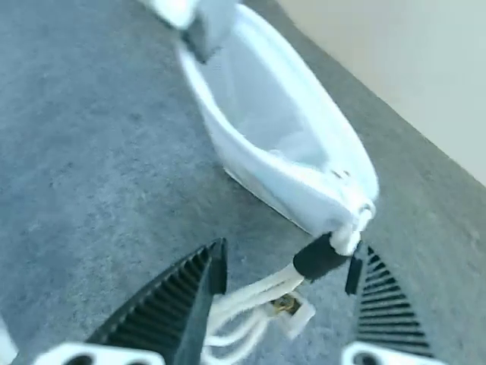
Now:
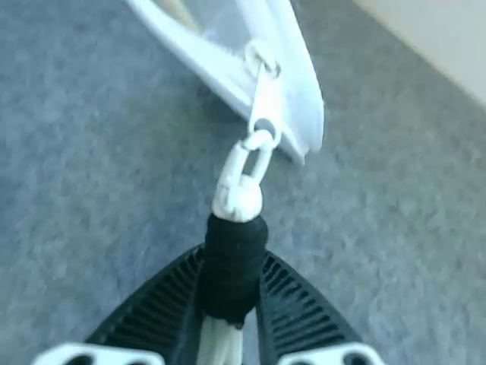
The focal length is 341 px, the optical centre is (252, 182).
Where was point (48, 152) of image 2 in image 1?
[103, 230]
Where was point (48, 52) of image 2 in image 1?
[107, 140]
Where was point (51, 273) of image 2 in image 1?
hidden
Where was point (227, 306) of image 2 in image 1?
moved
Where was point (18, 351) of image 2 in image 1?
out of view
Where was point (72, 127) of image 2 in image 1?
[123, 208]
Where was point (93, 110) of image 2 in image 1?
[141, 193]
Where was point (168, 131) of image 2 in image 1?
[202, 212]
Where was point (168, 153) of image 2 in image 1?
[201, 233]
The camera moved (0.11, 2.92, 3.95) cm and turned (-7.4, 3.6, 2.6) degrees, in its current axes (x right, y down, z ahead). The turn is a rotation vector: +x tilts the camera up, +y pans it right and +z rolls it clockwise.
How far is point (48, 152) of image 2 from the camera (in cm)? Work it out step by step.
Same point in image 1: (103, 230)
Lens distortion: small
With the camera's turn undone = (103, 230) rotated by (7.4, -3.6, -2.6) degrees = (80, 194)
Disparity in y = 194 − 152 = 42 px
Pixels from centre = 194 − 182 = 12 px
Depth = (focal length × move down − pixels from centre × move ahead) / disparity = (341 × 2.92 − 12 × 3.95) / 42 = (995.72 − 47.4) / 42 = 948.32 / 42 = 22.6 cm
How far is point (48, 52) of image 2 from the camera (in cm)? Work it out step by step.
Same point in image 1: (107, 140)
Lens distortion: small
With the camera's turn undone = (107, 140) rotated by (7.4, -3.6, -2.6) degrees = (74, 100)
Disparity in y = 100 − 52 = 48 px
Pixels from centre = 100 − 182 = -82 px
Depth = (focal length × move down − pixels from centre × move ahead) / disparity = (341 × 2.92 − (-82) × 3.95) / 48 = (995.72 − (-323.9)) / 48 = 1319.62 / 48 = 27.5 cm
